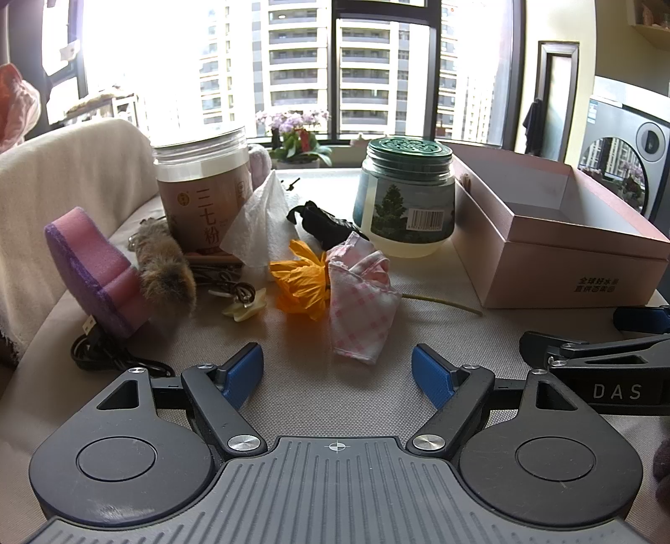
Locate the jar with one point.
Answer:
(203, 201)

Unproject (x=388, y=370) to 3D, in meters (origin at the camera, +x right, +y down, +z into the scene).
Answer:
(0.026, 0.049, 0.152)

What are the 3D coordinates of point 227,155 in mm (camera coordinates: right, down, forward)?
(-76, -82, 193)

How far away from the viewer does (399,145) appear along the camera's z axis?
0.723 feet

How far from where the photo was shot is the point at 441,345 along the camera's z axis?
166mm

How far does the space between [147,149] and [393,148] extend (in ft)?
1.009

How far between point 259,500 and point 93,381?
0.162m

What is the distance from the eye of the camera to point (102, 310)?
0.140 m

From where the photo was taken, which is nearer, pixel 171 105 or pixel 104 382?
pixel 104 382

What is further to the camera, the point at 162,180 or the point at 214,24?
the point at 214,24

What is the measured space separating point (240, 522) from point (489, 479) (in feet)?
0.150

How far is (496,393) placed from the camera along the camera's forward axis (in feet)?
0.273

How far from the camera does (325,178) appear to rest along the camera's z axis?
379 mm

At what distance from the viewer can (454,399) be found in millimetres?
77

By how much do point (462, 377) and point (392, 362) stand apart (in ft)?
0.215

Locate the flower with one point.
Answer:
(302, 285)

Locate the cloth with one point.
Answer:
(360, 310)

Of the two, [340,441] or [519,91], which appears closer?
[340,441]

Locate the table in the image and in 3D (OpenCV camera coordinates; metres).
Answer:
[293,393], at (-0.021, 0.057, 0.140)

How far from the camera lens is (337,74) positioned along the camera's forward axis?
1724 millimetres

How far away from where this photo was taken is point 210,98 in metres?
2.009
